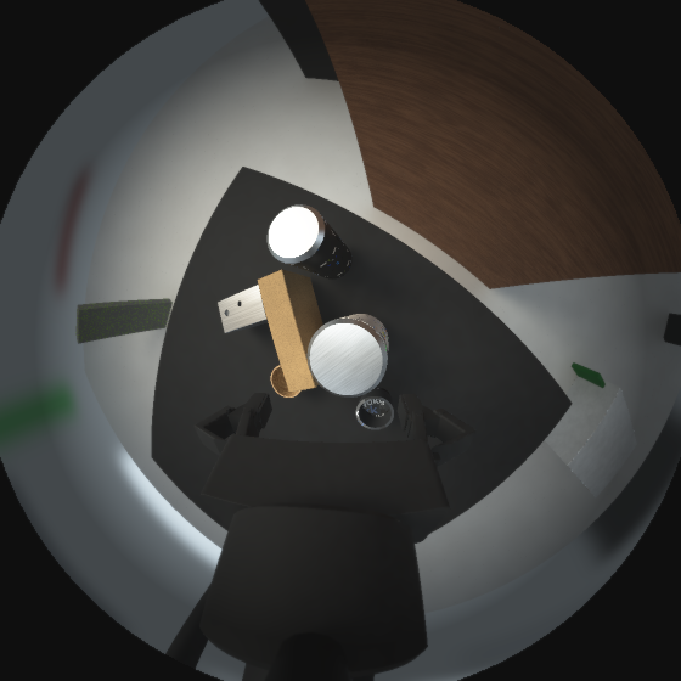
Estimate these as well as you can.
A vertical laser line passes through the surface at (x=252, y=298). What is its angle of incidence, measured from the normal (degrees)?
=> 0
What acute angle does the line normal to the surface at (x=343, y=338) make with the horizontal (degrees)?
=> 90
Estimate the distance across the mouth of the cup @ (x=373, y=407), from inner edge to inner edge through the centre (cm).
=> 4.2
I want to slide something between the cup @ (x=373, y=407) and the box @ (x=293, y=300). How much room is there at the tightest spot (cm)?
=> 5.4
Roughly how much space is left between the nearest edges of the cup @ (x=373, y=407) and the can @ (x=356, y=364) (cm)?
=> 2.9
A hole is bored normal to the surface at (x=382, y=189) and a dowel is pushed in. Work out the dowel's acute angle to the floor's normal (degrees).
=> 90
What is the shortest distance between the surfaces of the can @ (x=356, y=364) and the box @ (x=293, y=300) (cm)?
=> 0.9
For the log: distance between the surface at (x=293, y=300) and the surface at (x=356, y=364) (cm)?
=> 9.8
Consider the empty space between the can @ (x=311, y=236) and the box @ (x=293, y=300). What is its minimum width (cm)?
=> 1.4
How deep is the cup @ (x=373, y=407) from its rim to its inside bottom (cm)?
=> 3.4
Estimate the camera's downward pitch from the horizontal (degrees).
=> 74
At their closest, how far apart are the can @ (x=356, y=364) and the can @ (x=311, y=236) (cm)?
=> 5.3
